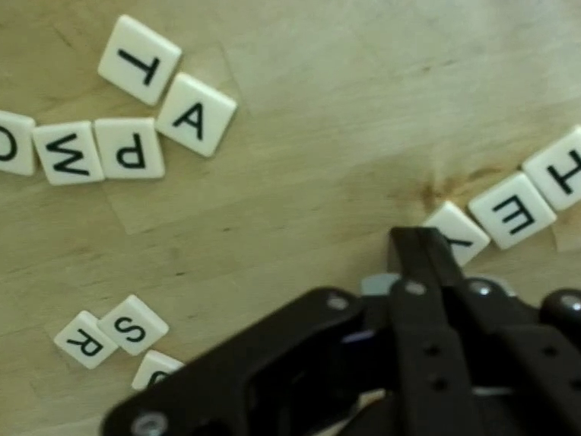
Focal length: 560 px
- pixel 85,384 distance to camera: 223 mm
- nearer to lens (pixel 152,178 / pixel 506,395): Pixel 506,395
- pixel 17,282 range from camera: 204 mm
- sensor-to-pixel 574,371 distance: 90 mm
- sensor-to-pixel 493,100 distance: 151 mm
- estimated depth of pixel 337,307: 117 mm
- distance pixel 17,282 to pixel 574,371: 183 mm
